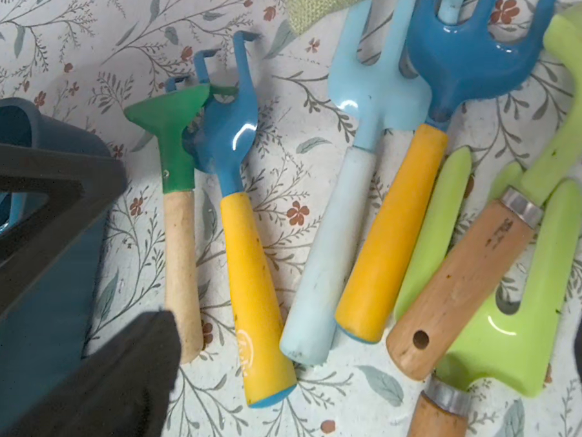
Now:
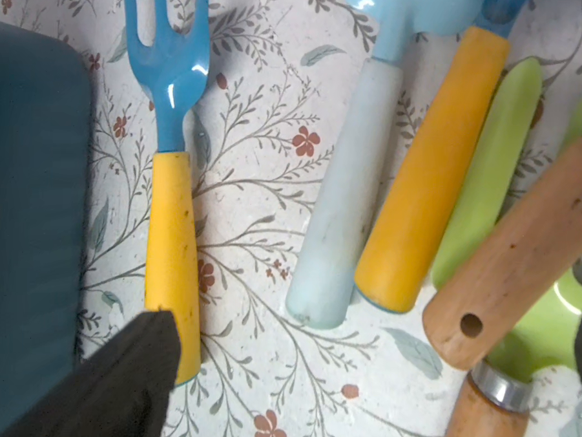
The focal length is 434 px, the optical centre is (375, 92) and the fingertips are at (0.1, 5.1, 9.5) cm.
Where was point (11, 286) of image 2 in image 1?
[30, 346]
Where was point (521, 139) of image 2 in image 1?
[458, 206]
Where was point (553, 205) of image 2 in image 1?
[474, 244]
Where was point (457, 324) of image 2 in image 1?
[411, 340]
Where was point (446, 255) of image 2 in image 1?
[404, 294]
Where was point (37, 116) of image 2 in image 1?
[71, 193]
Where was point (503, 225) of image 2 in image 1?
[444, 265]
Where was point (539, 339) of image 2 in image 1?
[474, 360]
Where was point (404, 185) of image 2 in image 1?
[374, 240]
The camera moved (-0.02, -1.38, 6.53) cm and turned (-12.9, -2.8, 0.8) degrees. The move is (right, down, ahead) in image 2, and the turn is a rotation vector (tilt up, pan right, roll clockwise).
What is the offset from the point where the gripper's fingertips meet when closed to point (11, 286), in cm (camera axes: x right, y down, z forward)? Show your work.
Match in image 1: (30, 346)
Lens distortion: small
With the camera's turn undone = (30, 346) rotated by (12.9, 2.8, -0.8) degrees = (96, 226)
Shift in x = 96 − 11 = 85 px
Pixels from centre = 96 − 375 = -279 px
Depth = (focal length × move right − pixels from centre × move ahead) / shift = (434 × (-0.02) − (-279) × 6.53) / 85 = (-8.68 − (-1821.87)) / 85 = 1813.19 / 85 = 21.3 cm
Right of the camera ≈ -17.9 cm
Down from the camera ≈ 8.9 cm
Offset = (right, down, depth) − fingertips = (-17.9, 8.9, 21.3) − (0.1, 5.1, 9.5) = (-18.0, 3.8, 11.8) cm
Between the fingers? no
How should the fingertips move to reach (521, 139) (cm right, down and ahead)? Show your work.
Match in image 1: (458, 206)
Lens distortion: small
With the camera's turn undone = (458, 206) rotated by (12.9, 2.8, -0.8) degrees = (478, 105)
Shift in x = 478 − 521 = -43 px
Pixels from centre = 478 − 375 = 103 px
Depth = (focal length × move right − pixels from centre × move ahead) / shift = (434 × (-0.02) − 103 × 6.53) / (-43) = (-8.68 − 672.59) / (-43) = -681.27 / (-43) = 15.8 cm
Right of the camera = (x − centre x) × depth / focal length = (521 − 375) × 15.8 / 434 = 5.3 cm
Down from the camera = (y − centre y) × depth / focal length = (139 − 92) × 15.8 / 434 = 1.7 cm
Offset = (right, down, depth) − fingertips = (5.3, 1.7, 15.8) − (0.1, 5.1, 9.5) = (5.2, -3.4, 6.3) cm
Between the fingers? no
